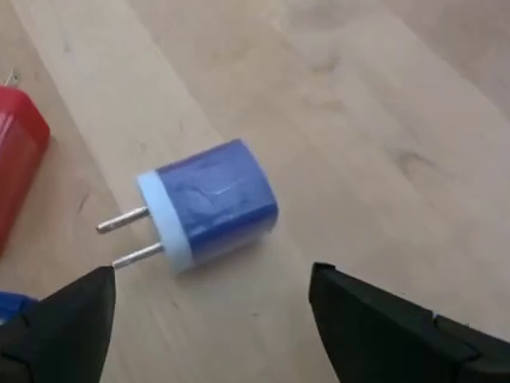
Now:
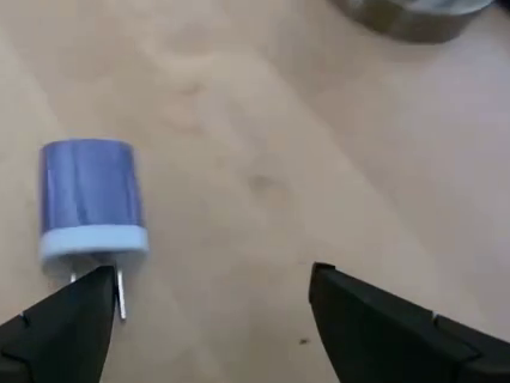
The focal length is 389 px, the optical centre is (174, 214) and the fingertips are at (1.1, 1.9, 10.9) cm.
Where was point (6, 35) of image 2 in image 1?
[147, 29]
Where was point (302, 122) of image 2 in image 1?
[455, 88]
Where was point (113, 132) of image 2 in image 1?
[248, 113]
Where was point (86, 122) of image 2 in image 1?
[225, 106]
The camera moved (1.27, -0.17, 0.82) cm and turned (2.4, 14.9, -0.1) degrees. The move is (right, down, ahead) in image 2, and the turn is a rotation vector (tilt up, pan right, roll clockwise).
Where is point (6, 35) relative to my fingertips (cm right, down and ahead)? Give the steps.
Match in image 1: (147, 29)
Lens distortion: small
With the camera's turn undone = (147, 29) rotated by (-2.4, -14.9, 0.1) degrees = (43, 39)
Parallax in x = 43 − 6 = 37 px
Pixels from centre = 43 − 174 = -131 px
Depth = (focal length × move right − pixels from centre × move ahead) / parallax = (389 × 1.27 − (-131) × 0.82) / 37 = (494.03 − (-107.42)) / 37 = 601.45 / 37 = 16.3 cm
Right of the camera ≈ -7.1 cm
Down from the camera ≈ -7.6 cm
From the fingertips = (right, down, depth) − fingertips = (-7.1, -7.6, 16.3) − (1.1, 1.9, 10.9) = (-8.2, -9.5, 5.4) cm
Between the fingers? no
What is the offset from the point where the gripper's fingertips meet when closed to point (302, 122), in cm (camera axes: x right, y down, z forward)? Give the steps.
Match in image 1: (455, 88)
Lens distortion: small, but the point shifts too little to triangulate reliably
Estimated depth ≈ 16.3 cm
Right of the camera = (x − centre x) × depth / focal length = (302 − 174) × 16.3 / 389 = 5.4 cm
Down from the camera = (y − centre y) × depth / focal length = (122 − 214) × 16.3 / 389 = -3.9 cm
From the fingertips = (right, down, depth) − fingertips = (5.4, -3.9, 16.3) − (1.1, 1.9, 10.9) = (4.3, -5.8, 5.4) cm
Between the fingers? no
